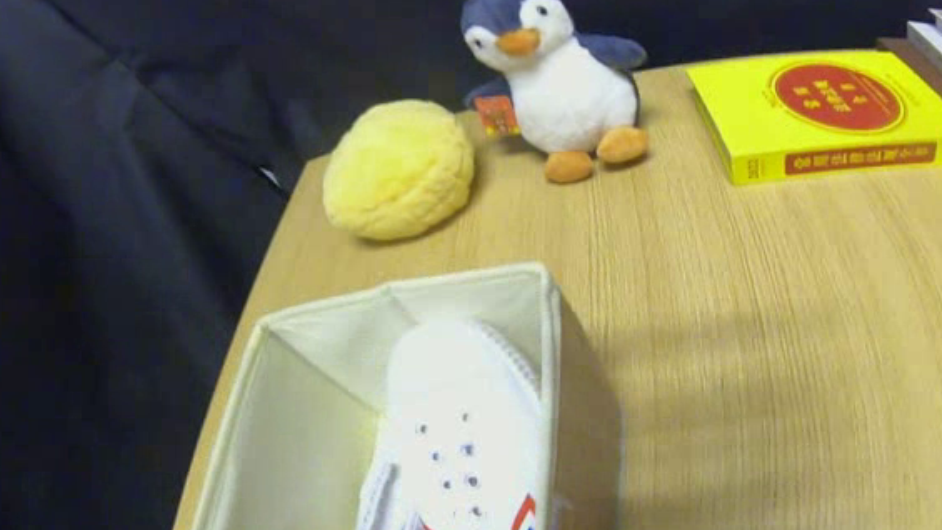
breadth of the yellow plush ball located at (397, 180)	14.6 cm
